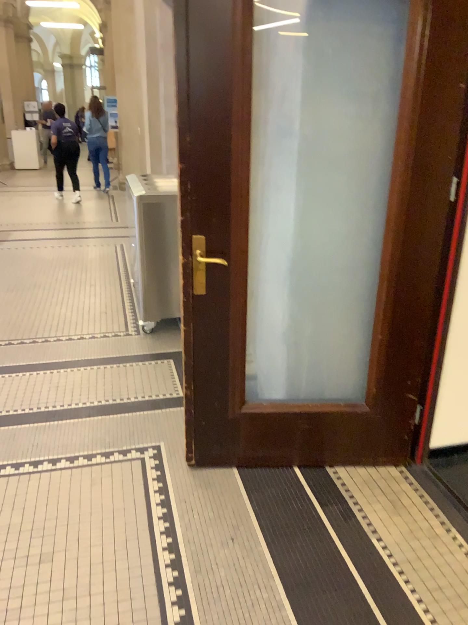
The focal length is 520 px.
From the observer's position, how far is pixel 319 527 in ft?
6.77

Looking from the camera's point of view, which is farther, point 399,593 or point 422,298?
point 422,298

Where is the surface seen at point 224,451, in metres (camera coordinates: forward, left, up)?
(2.37, 0.05, -0.64)

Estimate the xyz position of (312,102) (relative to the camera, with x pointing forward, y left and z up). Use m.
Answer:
(2.06, -0.30, 0.82)

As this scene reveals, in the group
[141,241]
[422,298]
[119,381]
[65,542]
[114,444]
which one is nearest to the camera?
[65,542]

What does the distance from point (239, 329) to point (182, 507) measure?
77 centimetres

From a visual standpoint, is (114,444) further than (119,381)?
No

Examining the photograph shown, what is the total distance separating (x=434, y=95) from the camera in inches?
73.3

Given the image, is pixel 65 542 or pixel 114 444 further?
pixel 114 444

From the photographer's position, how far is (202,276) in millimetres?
2039

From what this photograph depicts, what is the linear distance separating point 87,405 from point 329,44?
7.04ft

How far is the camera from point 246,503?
86.1 inches

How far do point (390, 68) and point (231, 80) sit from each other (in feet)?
2.17

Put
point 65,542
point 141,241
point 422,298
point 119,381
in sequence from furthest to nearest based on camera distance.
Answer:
1. point 141,241
2. point 119,381
3. point 422,298
4. point 65,542

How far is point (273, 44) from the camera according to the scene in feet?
7.31

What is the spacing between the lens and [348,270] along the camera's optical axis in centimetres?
231

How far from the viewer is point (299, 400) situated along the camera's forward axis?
2543 mm

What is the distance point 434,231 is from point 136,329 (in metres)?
2.41

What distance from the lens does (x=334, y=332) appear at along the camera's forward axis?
7.93 feet

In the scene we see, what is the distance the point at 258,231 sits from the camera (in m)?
2.62

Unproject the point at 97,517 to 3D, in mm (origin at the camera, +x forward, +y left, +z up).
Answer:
(2098, 552, -830)

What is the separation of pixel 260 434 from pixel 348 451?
0.42m

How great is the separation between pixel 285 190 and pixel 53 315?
8.50 feet
